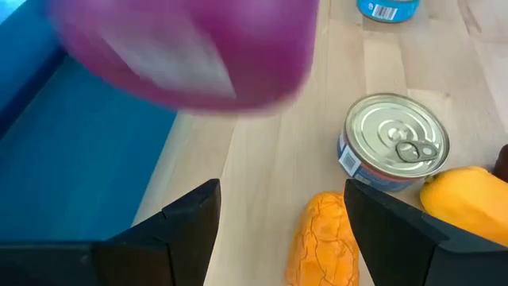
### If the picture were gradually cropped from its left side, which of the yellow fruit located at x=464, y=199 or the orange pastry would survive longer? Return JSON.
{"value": "the yellow fruit"}

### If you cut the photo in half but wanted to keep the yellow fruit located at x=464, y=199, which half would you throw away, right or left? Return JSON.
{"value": "left"}

